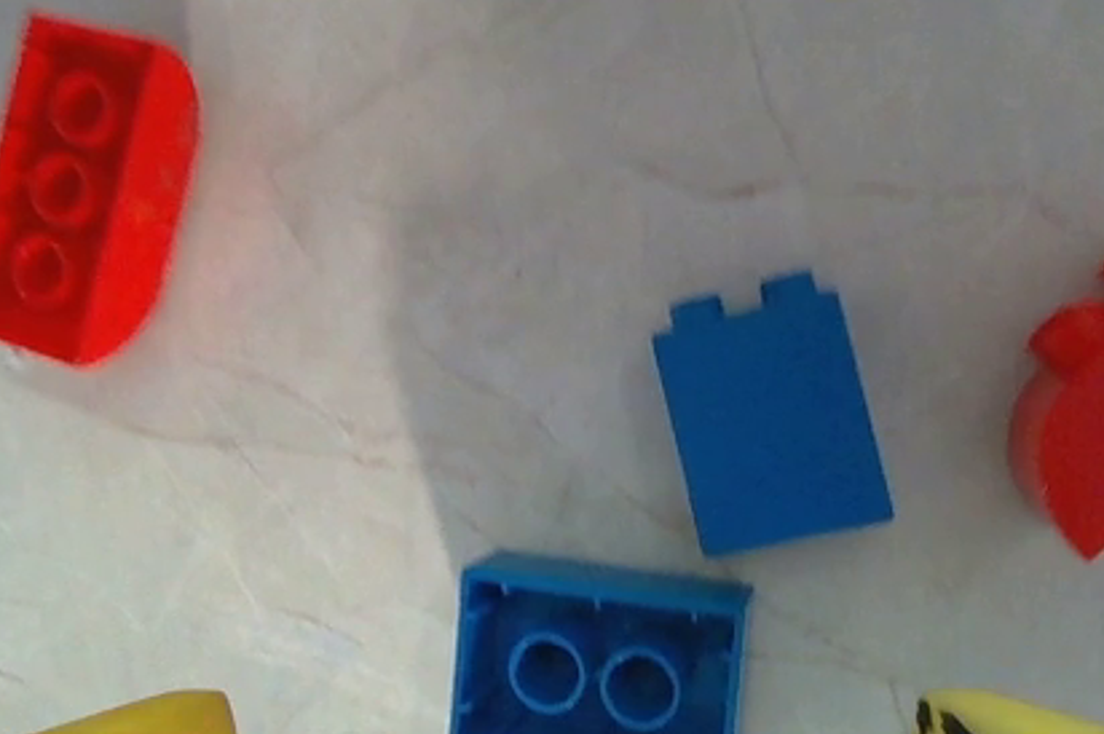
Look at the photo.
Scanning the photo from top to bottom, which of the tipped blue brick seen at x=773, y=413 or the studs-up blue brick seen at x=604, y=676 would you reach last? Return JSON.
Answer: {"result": "the studs-up blue brick"}
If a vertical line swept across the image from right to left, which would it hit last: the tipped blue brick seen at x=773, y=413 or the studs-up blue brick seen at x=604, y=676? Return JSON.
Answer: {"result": "the studs-up blue brick"}
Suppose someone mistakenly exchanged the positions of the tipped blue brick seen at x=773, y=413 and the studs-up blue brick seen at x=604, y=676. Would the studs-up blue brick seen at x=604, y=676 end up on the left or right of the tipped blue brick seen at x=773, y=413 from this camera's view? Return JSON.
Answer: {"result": "right"}
